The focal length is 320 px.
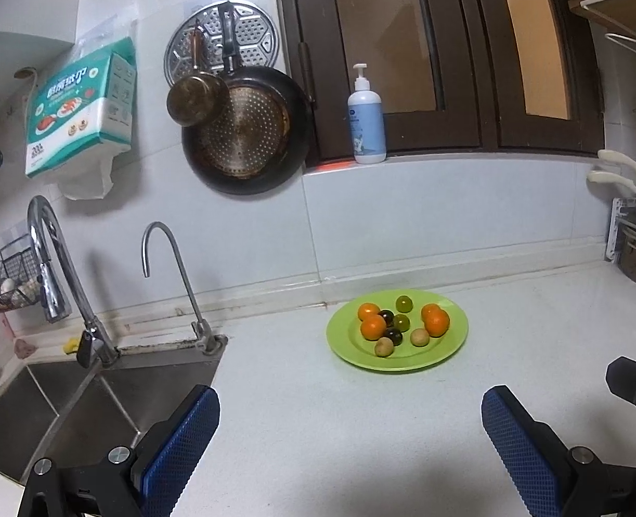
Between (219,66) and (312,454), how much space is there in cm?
57.6

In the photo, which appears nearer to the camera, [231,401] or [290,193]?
[231,401]

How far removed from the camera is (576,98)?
0.509 meters

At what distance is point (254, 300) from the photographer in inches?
23.96

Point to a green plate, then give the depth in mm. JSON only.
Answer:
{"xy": [445, 355], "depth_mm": 379}

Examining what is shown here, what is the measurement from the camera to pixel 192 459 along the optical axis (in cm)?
8.1

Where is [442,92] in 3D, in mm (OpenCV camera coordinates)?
(235, -339, 541)

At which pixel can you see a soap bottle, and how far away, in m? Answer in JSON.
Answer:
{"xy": [367, 121], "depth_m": 0.508}

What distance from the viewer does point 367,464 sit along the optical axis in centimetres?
27.0

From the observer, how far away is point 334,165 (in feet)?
1.847

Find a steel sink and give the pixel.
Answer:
(74,412)

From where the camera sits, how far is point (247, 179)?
19.97 inches

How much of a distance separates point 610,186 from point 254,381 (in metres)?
0.869

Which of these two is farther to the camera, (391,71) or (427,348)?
(391,71)

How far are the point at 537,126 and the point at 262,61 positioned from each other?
577 mm

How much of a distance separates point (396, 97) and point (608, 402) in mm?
623

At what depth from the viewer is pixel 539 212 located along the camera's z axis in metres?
0.547

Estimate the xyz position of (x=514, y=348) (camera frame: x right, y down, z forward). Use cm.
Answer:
(27.8, 12.3, 37.9)

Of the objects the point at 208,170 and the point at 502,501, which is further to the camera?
the point at 208,170

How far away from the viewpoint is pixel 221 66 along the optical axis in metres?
0.449
